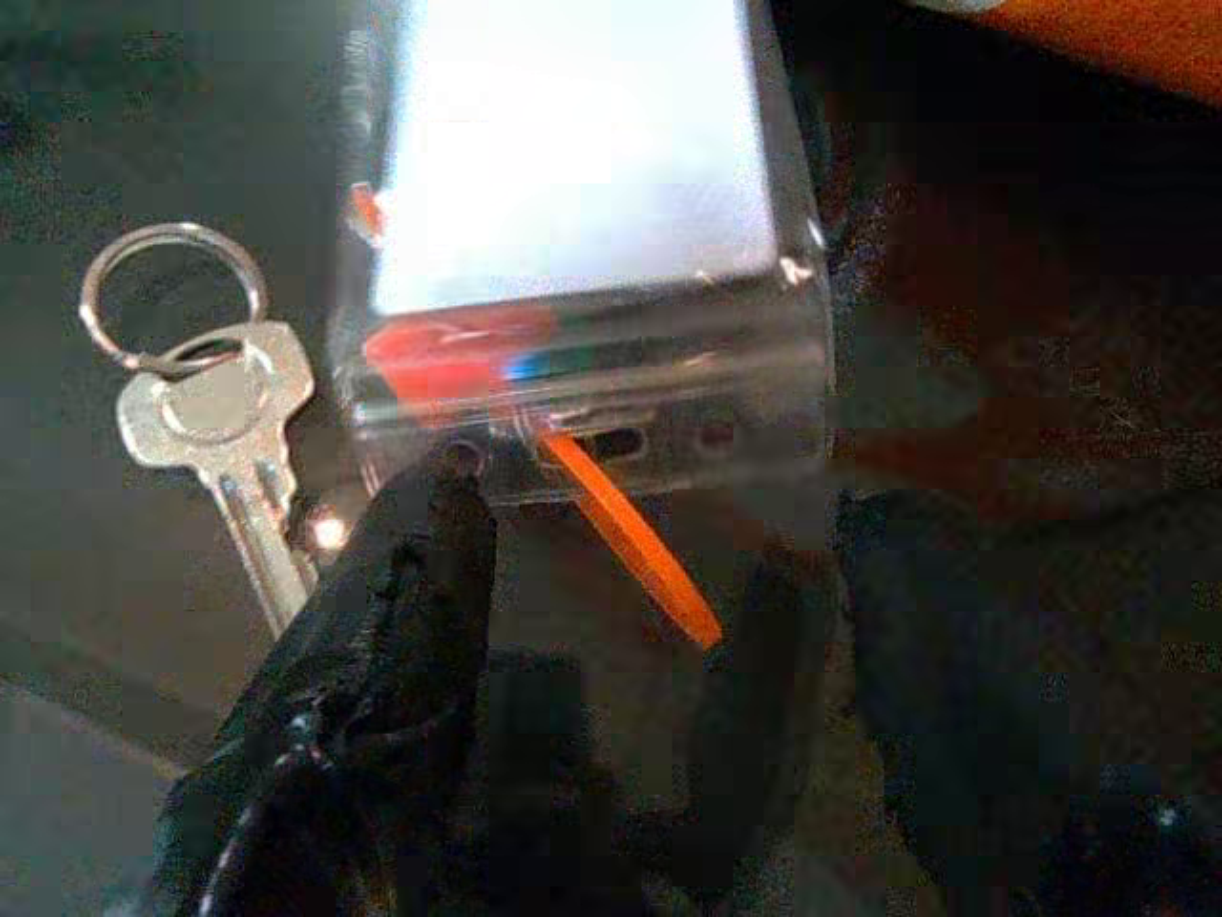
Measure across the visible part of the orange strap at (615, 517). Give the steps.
Physical size ≈ 3.7 cm
Opposite edges: (549, 436), (716, 642)
Size in pixels = √((716 − 549)² + (642 − 436)²) = 265 px
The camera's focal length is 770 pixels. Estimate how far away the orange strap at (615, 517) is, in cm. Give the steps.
Distance from the camera = focal length × physical size / size in pixels = 770 × 3.7 / 265 = 10.8 cm
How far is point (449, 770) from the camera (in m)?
0.07
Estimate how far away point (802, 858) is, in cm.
10.2
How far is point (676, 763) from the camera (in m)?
0.11
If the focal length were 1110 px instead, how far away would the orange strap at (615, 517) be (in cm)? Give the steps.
Distance from the camera = focal length × physical size / size in pixels = 1110 × 3.7 / 265 = 15.5 cm
